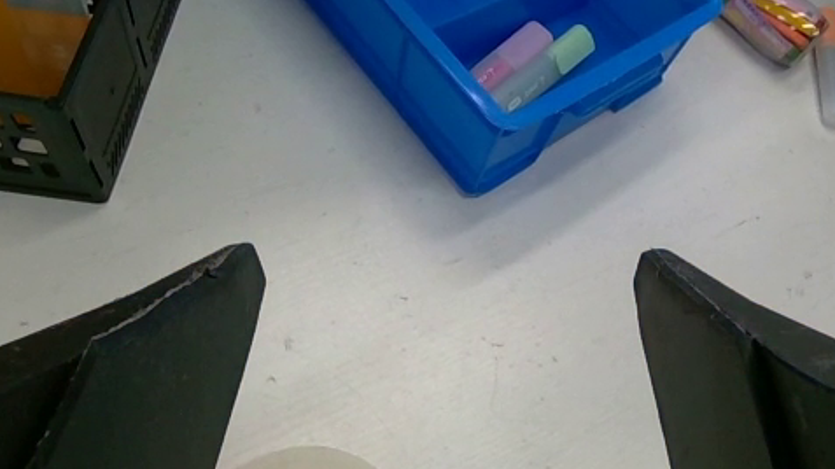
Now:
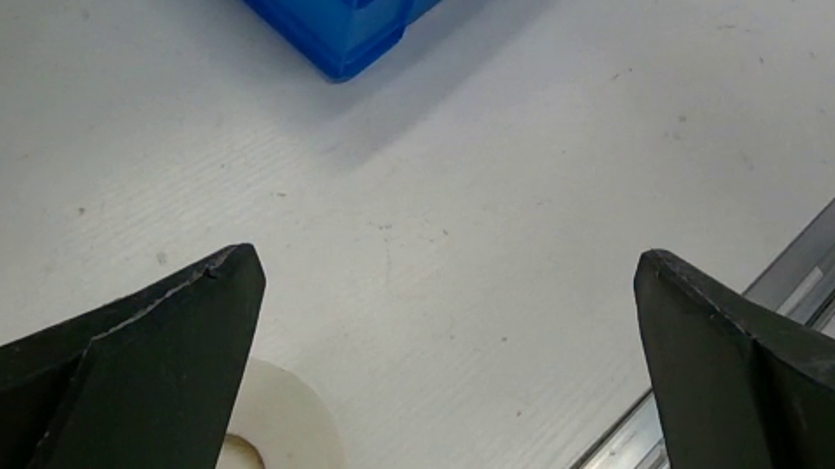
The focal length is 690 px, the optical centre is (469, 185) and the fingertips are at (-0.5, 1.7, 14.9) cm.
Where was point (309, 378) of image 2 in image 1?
out of view
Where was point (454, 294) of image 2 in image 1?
[555, 424]
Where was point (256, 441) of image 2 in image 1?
out of view
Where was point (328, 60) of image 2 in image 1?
[465, 175]
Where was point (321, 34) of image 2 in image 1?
[462, 151]
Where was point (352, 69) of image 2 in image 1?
[486, 186]
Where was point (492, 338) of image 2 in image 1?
out of view
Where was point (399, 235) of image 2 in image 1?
[510, 355]
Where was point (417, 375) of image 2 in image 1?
out of view
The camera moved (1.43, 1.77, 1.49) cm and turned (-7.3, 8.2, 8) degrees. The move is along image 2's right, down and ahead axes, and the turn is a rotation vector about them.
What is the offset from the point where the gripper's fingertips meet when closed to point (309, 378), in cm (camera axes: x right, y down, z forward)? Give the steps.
In image 1: out of view, so can't triangulate
Estimated depth ~ 32.7 cm
Right of the camera = (x - centre x) * depth / focal length = (309 - 469) * 32.7 / 690 = -7.6 cm
Down from the camera = (y - centre y) * depth / focal length = (378 - 185) * 32.7 / 690 = 9.1 cm
From the fingertips = (right, down, depth) - fingertips = (-7.6, 9.1, 32.7) - (-0.5, 1.7, 14.9) = (-7.1, 7.4, 17.8) cm
Between the fingers? no
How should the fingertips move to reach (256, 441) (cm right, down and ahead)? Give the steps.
In image 1: out of view, so can't triangulate
Estimated depth ~ 30.1 cm
Right of the camera ~ -9.4 cm
Down from the camera ~ 11.3 cm
From the fingertips = (right, down, depth) - fingertips = (-9.4, 11.3, 30.1) - (-0.5, 1.7, 14.9) = (-8.9, 9.6, 15.2) cm
Between the fingers? no
